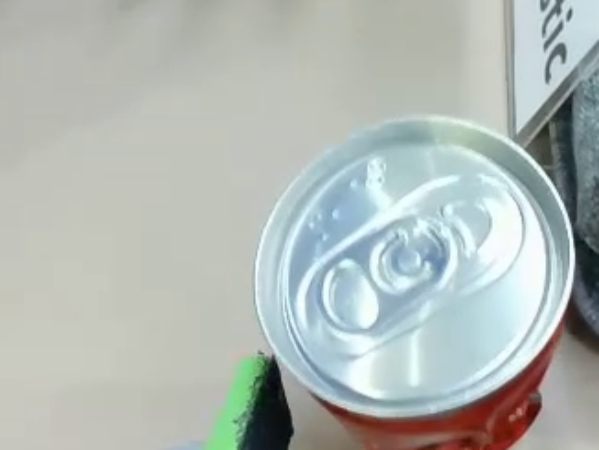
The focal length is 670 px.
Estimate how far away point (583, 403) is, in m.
0.21
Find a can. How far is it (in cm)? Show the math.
Location: (414, 263)
Edges: (314, 396), (547, 177)
Size in pixels = sqrt((547 - 314)^2 + (396 - 177)^2) = 320 px
Physical size: about 5.0 cm
Depth = focal length * physical size / size in pixels = 670 * 5.0 / 320 = 10.5 cm
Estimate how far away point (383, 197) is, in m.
0.11
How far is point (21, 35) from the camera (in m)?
0.29
